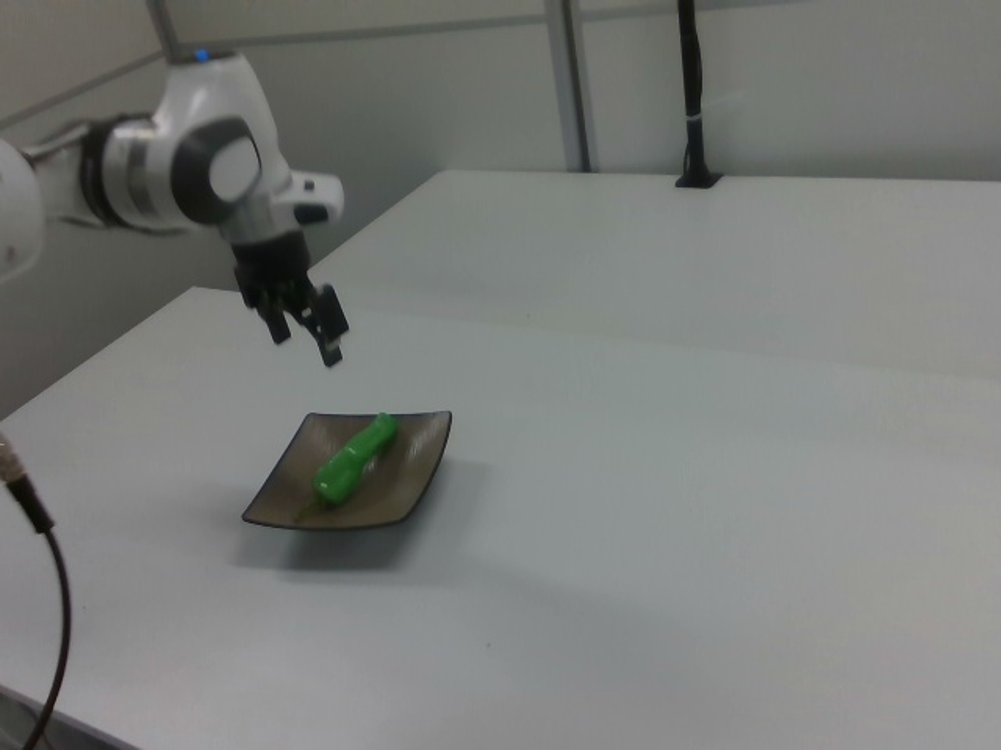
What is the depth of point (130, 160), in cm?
81.3
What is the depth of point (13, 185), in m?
0.625
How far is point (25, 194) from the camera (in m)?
0.633
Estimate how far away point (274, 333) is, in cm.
109.3
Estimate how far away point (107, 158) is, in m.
0.821
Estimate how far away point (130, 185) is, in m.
0.817
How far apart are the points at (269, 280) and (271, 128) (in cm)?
15.6
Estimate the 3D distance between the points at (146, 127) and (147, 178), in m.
0.051
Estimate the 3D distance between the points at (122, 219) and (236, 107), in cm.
14.4
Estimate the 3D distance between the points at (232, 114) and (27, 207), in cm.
26.7
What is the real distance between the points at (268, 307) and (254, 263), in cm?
9.4
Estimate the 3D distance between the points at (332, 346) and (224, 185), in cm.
24.9
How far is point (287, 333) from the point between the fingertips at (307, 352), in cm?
4.4
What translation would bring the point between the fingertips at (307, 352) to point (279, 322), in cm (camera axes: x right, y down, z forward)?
-3.5, -3.4, 1.1
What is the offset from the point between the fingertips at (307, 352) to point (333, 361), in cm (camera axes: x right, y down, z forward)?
3.8, 1.1, -4.2
